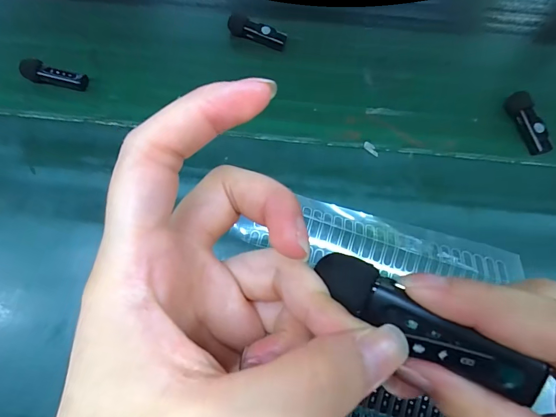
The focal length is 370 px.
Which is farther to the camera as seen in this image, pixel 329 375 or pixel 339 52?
pixel 339 52

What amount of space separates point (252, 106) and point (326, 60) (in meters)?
0.33

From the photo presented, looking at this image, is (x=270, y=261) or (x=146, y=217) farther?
(x=270, y=261)

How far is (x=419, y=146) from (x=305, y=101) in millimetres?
118

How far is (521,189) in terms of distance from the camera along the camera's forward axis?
13.95 inches

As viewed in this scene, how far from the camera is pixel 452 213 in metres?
0.33

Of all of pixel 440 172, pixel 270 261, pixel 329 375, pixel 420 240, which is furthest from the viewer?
pixel 440 172

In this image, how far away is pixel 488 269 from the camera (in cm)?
30.7

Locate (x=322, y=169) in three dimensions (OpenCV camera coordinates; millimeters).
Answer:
(40, -36, 340)

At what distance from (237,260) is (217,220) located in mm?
15

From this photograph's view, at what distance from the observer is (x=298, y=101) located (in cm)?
37.3

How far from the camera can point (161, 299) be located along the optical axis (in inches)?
3.52

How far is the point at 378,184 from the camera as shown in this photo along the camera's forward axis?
0.33 m

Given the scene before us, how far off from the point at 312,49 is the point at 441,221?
222 millimetres

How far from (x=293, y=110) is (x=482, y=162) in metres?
0.18

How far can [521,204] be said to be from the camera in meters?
0.35

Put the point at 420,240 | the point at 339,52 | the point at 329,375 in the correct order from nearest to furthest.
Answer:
1. the point at 329,375
2. the point at 420,240
3. the point at 339,52

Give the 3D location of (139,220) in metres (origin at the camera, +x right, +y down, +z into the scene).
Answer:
(-0.034, 0.003, 0.090)

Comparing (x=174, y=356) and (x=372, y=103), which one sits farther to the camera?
(x=372, y=103)

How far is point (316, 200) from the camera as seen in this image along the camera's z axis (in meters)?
0.32

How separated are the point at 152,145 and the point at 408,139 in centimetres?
31.5

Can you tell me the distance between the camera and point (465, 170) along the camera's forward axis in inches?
13.92

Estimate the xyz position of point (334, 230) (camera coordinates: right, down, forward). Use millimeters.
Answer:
(45, 18, 306)
